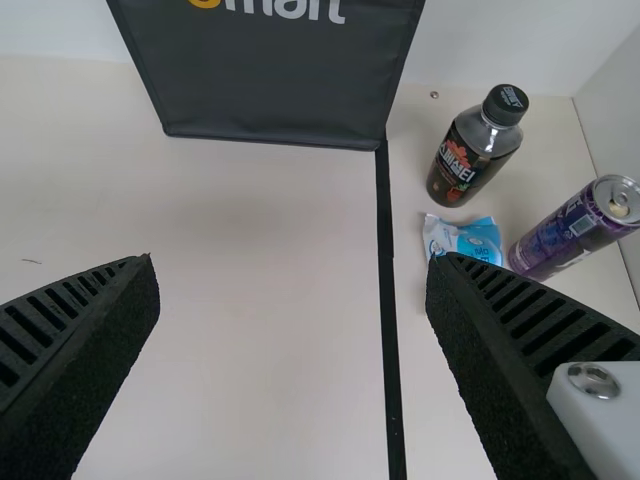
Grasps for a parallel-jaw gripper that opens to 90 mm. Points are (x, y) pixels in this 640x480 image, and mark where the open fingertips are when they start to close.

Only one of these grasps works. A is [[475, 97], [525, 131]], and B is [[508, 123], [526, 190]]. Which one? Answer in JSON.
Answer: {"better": "A", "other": "finger_hits_object"}

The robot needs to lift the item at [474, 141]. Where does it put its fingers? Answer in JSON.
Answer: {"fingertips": [[455, 103], [521, 150]]}

